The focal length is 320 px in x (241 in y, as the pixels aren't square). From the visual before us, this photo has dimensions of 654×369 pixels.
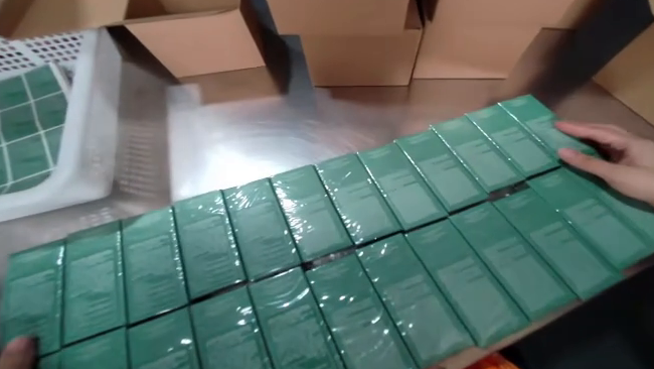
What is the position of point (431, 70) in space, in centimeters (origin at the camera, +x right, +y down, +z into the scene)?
(15.1, -21.6, 41.3)

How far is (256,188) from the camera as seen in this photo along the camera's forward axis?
0.357 metres

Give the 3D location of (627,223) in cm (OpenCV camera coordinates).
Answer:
(29.3, 5.0, 30.1)

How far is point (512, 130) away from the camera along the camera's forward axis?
0.349 metres

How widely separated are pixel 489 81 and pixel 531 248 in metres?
0.312

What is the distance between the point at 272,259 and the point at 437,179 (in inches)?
7.58

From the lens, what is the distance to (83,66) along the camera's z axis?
0.351m

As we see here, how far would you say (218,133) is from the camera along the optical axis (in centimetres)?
54.0

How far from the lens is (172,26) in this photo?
1.492ft

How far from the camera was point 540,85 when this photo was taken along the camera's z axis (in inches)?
20.50

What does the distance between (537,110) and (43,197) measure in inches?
20.49

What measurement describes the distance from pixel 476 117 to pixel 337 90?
201 mm

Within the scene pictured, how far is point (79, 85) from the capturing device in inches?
13.39

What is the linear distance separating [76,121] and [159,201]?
0.146m

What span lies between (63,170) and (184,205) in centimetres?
11.0

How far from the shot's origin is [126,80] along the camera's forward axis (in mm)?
499

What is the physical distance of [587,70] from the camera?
1.612 feet

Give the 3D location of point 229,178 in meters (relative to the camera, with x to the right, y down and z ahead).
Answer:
(-0.166, -0.020, 0.573)
